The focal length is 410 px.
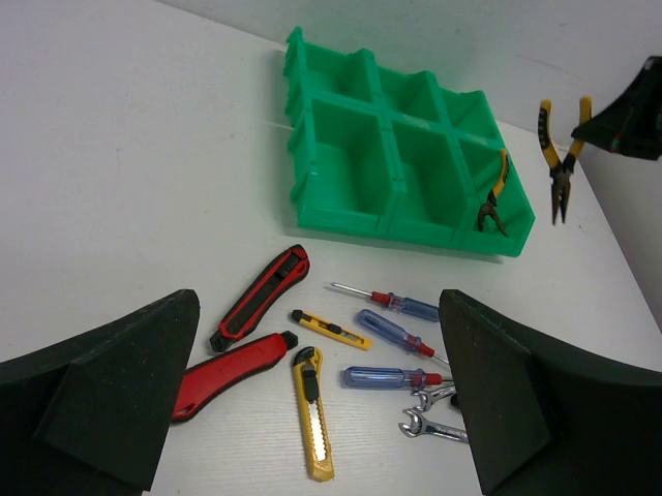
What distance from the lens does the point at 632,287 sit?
766 millimetres

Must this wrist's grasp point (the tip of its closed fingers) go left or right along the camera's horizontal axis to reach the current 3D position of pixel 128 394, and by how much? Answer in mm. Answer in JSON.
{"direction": "left", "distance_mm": 45}

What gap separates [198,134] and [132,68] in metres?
0.130

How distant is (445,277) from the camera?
57.2 cm

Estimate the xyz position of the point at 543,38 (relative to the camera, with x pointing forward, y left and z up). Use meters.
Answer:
(0.721, -0.379, 0.387)

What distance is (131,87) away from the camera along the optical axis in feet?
1.688

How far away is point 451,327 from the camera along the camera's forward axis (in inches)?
5.36

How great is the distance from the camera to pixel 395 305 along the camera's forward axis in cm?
50.0

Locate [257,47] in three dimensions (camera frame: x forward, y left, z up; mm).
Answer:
(657, 126, 338)

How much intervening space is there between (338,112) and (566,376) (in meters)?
0.531

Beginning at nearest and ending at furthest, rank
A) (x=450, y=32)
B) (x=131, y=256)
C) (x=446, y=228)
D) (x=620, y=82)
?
(x=131, y=256), (x=446, y=228), (x=450, y=32), (x=620, y=82)

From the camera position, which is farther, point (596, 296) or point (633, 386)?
point (596, 296)

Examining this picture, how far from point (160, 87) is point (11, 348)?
365 mm

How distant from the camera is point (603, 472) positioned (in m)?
0.065

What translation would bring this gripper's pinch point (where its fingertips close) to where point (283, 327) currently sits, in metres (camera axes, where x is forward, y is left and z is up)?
(0.289, 0.048, -0.064)

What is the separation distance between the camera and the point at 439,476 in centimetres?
42.6

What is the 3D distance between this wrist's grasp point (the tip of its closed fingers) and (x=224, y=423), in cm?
27.6

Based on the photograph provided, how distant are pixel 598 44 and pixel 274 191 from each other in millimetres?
683

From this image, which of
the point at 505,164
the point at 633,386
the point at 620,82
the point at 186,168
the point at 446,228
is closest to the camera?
the point at 633,386

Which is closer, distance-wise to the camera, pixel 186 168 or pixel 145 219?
pixel 145 219

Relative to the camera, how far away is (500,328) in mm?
102

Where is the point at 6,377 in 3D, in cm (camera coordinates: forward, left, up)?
(7.1, 5.8, -2.2)

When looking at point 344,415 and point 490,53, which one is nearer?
point 344,415

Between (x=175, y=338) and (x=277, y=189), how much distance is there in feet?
1.365

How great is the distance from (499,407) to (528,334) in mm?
19

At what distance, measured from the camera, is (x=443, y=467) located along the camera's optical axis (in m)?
0.432

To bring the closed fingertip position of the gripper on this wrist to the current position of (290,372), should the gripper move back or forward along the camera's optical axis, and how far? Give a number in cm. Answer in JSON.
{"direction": "forward", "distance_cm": 26.6}
